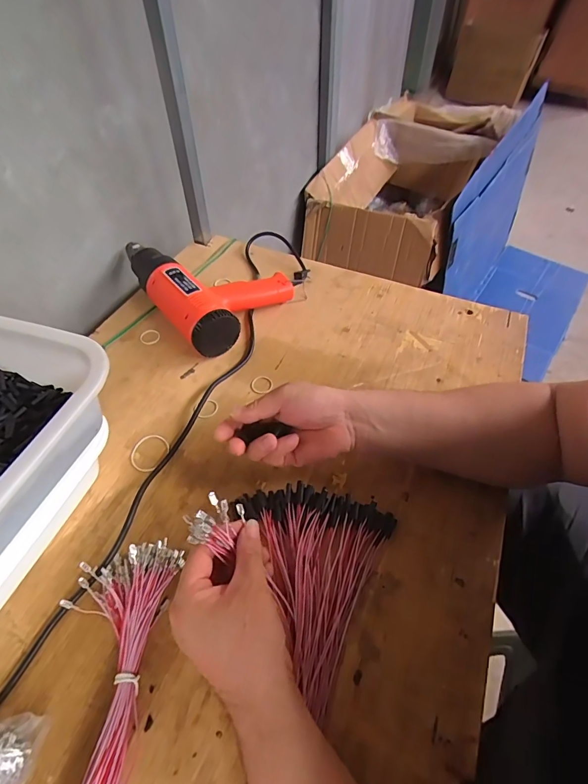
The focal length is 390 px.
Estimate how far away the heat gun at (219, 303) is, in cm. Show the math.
Endpoints: (126, 254), (294, 289)
Real span: about 27.0 cm
Span in the image = sqrt((294 - 126)^2 + (289 - 254)^2) = 172 px
Depth = focal length * real span / span in the image = 390 * 27.0 / 172 = 61.2 cm
